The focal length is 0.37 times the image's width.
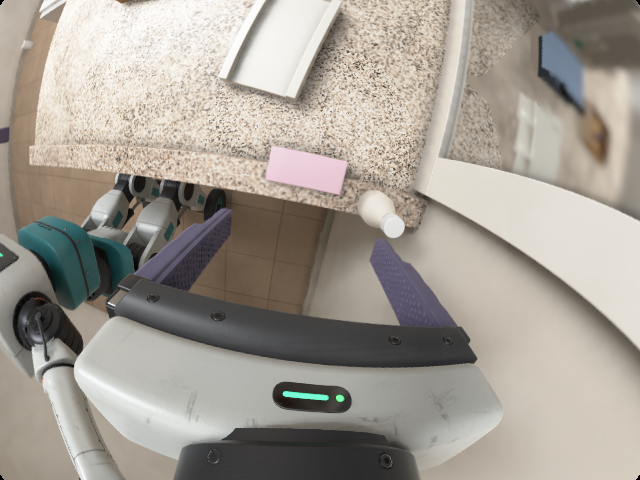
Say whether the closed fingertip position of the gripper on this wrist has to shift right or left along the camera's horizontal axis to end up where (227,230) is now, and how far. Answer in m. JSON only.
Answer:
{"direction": "left", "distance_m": 0.063}

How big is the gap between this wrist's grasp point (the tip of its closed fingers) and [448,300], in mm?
200

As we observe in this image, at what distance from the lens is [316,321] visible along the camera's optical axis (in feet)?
0.251

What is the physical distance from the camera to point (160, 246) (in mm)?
673

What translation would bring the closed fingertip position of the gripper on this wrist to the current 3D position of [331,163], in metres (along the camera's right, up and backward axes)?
(0.030, 0.104, -0.115)

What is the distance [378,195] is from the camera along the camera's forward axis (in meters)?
0.318

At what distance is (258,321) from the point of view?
0.070 metres

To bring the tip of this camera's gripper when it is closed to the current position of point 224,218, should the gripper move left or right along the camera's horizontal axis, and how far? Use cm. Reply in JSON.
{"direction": "left", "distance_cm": 6.0}

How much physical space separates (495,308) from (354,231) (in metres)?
0.612

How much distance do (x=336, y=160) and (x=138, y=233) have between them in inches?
28.77

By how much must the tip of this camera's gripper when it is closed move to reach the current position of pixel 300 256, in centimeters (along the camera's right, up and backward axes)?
(-10.1, -10.1, -120.1)

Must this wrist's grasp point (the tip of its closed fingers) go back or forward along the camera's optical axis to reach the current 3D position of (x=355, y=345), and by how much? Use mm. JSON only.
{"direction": "back", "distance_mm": 139}

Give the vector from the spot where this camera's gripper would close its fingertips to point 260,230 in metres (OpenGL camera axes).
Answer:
(-0.325, 0.051, -1.127)

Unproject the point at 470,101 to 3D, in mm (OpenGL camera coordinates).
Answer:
(199, 183, -235)

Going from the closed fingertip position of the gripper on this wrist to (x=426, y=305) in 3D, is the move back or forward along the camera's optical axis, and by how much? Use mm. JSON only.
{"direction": "back", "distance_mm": 88}

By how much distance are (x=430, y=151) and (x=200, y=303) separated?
1.185 ft

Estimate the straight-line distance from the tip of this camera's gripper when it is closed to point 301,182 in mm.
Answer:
146

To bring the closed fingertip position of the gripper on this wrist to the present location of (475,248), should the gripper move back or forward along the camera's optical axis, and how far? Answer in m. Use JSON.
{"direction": "forward", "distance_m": 0.025}

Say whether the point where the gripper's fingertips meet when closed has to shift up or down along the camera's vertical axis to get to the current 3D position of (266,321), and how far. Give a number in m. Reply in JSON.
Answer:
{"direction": "down", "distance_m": 0.029}

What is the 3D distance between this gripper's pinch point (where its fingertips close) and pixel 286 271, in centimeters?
126.7
